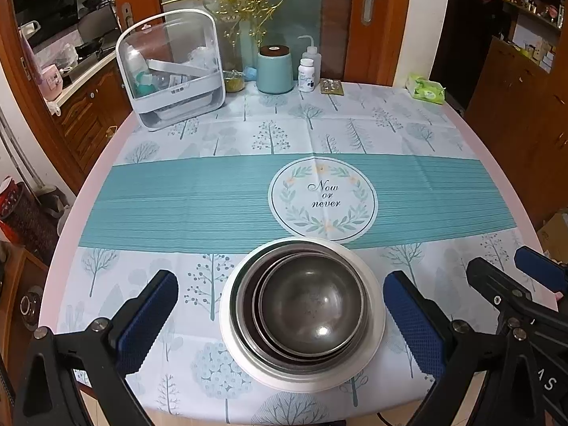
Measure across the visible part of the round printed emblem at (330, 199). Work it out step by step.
Real span ≈ 20.6 cm
Endpoints: (268, 189), (378, 207)
Span in pixels = √((378 − 268)² + (207 − 189)²) = 111 px
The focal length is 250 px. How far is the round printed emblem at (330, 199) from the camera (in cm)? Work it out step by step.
Depth = focal length × real span ÷ span in pixels = 250 × 20.6 ÷ 111 = 46.4 cm
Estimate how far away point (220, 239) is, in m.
0.39
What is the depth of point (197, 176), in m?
0.48
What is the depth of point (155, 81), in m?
0.48
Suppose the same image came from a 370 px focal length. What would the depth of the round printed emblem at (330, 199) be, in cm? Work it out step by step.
Depth = focal length × real span ÷ span in pixels = 370 × 20.6 ÷ 111 = 68.7 cm
